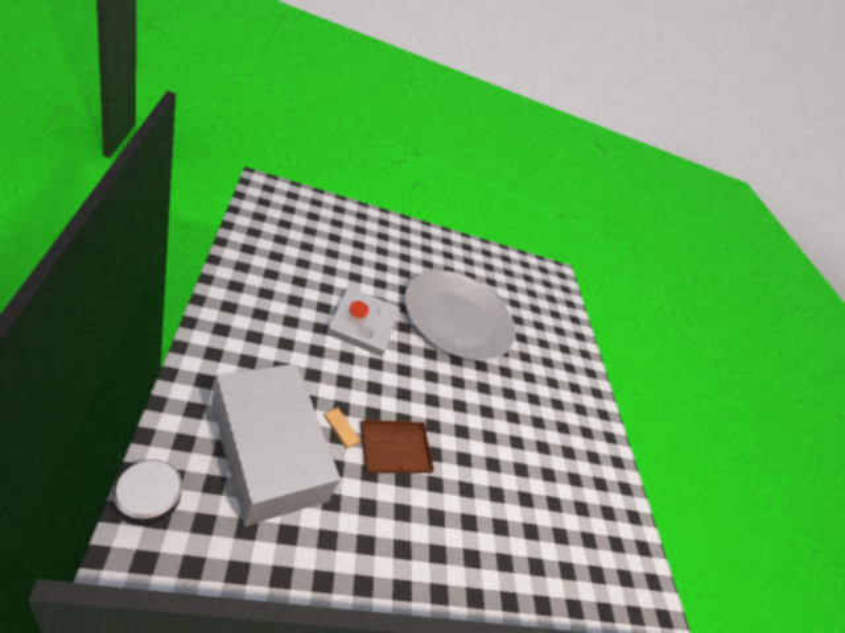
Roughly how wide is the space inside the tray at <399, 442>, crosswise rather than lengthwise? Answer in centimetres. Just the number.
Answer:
9
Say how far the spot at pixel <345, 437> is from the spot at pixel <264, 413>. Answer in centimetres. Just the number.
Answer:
16
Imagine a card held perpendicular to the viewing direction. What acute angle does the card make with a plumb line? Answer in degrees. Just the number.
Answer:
42
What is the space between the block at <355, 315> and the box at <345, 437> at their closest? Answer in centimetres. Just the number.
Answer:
16
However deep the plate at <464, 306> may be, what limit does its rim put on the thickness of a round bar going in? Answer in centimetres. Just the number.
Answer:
27
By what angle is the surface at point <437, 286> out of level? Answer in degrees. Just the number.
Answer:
22
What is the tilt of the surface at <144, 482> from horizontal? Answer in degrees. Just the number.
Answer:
0
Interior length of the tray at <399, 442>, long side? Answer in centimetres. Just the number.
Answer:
12
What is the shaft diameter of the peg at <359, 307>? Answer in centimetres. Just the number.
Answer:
4
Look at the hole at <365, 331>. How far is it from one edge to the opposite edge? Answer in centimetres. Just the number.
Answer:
4
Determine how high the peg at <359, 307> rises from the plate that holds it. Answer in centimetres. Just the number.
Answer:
1
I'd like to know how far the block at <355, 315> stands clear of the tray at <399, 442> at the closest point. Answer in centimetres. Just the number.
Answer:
16
